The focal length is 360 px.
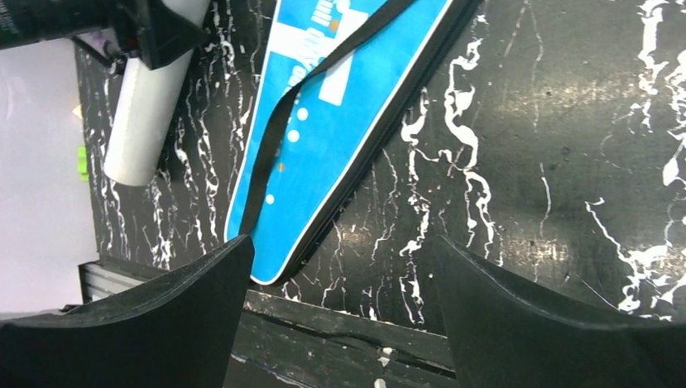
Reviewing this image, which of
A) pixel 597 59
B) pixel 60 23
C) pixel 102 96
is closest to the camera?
pixel 597 59

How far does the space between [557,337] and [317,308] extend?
1.156 ft

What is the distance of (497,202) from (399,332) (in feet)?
0.506

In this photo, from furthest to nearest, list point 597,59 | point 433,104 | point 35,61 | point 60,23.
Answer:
1. point 35,61
2. point 60,23
3. point 433,104
4. point 597,59

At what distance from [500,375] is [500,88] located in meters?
0.231

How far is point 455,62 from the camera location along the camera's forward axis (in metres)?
0.281

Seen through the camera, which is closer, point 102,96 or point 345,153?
point 345,153

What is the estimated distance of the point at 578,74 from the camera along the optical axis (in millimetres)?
236

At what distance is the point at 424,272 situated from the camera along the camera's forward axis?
0.314m

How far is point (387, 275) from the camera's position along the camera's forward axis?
1.099 feet

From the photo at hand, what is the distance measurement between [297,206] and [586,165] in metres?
0.252

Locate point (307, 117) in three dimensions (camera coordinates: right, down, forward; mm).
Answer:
(-35, -75, 356)

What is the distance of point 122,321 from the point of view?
0.065 meters

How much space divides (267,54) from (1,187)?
0.605 m

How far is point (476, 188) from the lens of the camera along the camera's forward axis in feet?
0.923

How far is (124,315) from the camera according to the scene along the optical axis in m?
0.069

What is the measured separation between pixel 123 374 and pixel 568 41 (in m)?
0.292

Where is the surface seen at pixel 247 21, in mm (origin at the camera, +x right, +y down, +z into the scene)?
(-107, -195, 404)

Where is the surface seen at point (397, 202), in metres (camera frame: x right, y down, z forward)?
(0.049, 0.008, 0.322)

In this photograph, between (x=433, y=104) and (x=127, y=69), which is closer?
(x=433, y=104)

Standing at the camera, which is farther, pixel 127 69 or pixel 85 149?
pixel 85 149

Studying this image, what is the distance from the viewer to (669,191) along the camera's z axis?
0.216m

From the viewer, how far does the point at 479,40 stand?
10.60 inches
